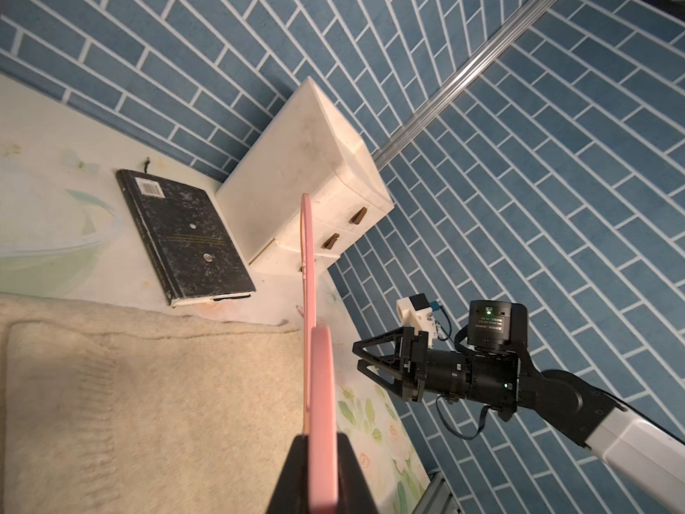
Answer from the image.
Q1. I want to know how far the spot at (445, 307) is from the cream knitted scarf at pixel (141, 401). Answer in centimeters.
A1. 65.1 cm

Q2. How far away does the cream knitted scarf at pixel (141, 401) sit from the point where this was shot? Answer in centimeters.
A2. 25.3 cm

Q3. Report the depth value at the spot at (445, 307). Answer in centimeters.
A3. 73.0 cm

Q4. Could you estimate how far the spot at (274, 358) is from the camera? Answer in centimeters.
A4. 42.5 cm

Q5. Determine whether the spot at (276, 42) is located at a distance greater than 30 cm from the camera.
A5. yes

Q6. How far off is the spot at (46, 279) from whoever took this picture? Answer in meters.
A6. 0.261 m

